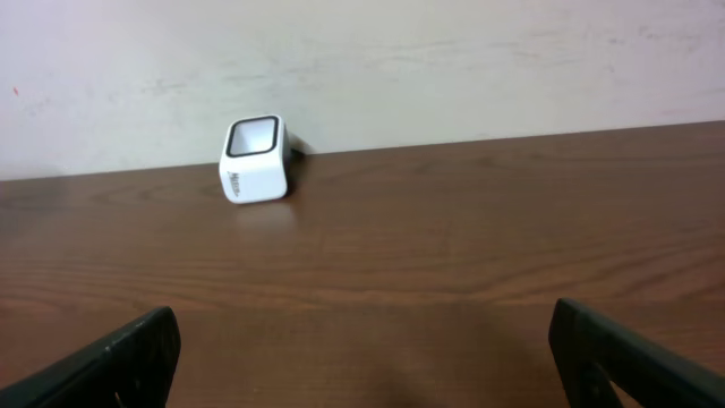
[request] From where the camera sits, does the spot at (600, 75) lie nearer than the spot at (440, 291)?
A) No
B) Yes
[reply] A
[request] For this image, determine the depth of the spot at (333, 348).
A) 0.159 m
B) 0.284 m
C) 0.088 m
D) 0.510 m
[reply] B
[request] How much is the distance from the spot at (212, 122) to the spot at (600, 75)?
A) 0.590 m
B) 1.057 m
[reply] A
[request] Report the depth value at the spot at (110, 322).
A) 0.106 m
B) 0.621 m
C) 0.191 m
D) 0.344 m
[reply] D
